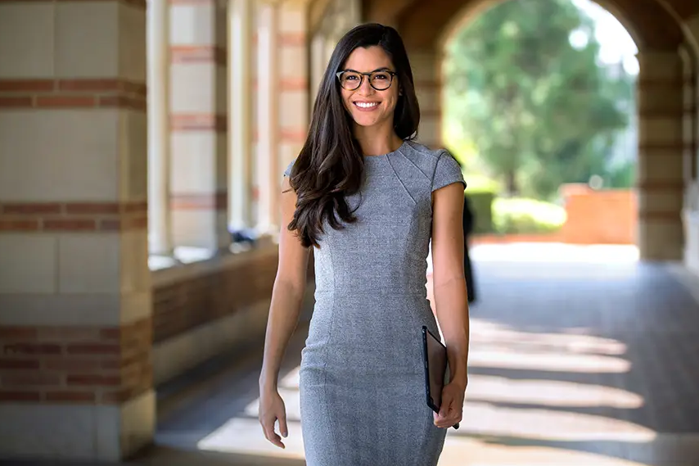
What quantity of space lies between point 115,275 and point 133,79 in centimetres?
92

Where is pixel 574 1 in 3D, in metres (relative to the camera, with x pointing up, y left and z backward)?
(6.91, -6.72, -37.42)

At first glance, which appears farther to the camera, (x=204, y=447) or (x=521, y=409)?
(x=521, y=409)

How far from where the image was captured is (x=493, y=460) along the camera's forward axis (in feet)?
19.0

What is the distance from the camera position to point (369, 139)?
2694mm

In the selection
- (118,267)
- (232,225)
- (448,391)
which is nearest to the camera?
(448,391)

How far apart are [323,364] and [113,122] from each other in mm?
3408

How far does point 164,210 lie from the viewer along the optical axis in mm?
8835

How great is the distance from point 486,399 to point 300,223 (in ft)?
16.8

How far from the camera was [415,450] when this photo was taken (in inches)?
101

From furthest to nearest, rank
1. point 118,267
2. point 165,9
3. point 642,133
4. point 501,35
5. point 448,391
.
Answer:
point 501,35, point 642,133, point 165,9, point 118,267, point 448,391

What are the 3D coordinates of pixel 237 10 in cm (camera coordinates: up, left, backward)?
(188, 94, -1061)

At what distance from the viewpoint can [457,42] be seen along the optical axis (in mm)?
36164

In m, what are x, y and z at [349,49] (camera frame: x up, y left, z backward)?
(0.39, 0.00, -2.64)

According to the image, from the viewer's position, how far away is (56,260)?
5745 millimetres

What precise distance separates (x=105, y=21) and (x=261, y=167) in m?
6.57

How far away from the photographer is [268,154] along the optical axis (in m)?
12.2

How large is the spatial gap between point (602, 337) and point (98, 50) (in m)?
6.08

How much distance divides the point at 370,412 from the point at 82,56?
141 inches

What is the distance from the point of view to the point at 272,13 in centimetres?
1203

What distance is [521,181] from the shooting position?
124 feet

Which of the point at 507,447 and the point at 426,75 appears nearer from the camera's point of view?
the point at 507,447
